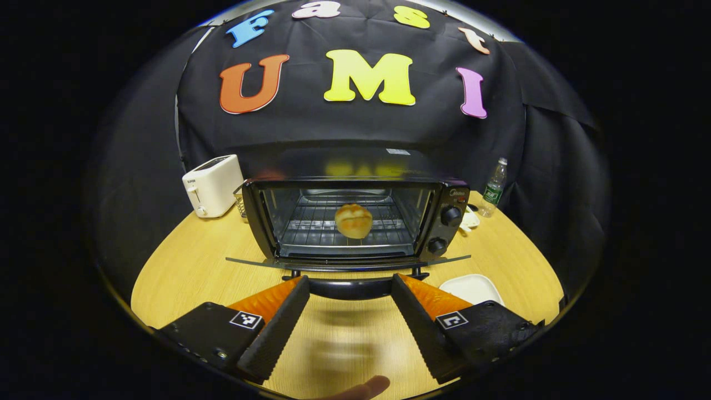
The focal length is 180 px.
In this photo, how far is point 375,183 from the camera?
8.33 inches

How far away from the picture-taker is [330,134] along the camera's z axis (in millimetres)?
552

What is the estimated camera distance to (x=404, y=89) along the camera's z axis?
499 mm

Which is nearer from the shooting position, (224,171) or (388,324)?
(388,324)

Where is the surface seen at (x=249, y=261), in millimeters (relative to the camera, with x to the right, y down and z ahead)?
(-206, 130, 288)

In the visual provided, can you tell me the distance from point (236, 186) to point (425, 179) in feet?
1.772

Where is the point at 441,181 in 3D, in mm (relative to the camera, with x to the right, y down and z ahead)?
(118, -32, 217)

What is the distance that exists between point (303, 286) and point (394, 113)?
62.6 cm

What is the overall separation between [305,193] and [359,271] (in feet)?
0.822

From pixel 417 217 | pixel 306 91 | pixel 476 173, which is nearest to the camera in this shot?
pixel 417 217

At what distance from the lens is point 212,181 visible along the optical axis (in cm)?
34.8

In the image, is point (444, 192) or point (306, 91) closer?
point (444, 192)

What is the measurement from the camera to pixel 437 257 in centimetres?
28.7

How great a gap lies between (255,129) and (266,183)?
1.559 ft

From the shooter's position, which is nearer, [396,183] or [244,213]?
[396,183]

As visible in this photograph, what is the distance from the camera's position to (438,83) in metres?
0.478

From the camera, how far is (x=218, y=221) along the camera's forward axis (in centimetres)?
38.3

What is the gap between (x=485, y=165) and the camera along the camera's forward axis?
2.096 ft

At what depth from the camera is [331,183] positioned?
0.208 m

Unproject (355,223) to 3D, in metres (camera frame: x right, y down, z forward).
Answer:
(0.002, 0.036, 0.285)

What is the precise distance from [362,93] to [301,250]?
22.78 inches

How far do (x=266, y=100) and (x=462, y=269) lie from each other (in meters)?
0.792

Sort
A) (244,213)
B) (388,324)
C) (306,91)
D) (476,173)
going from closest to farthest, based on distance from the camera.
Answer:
(388,324), (244,213), (306,91), (476,173)
